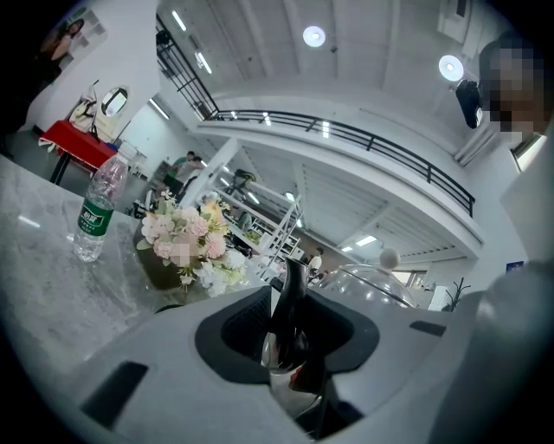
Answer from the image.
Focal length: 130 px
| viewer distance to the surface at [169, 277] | 0.21 meters |
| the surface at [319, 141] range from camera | 1.93 meters |
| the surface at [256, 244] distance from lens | 1.91 meters |
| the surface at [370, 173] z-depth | 1.67 meters |
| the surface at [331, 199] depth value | 3.35 meters |
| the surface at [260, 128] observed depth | 2.36 meters |
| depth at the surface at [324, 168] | 2.05 meters |
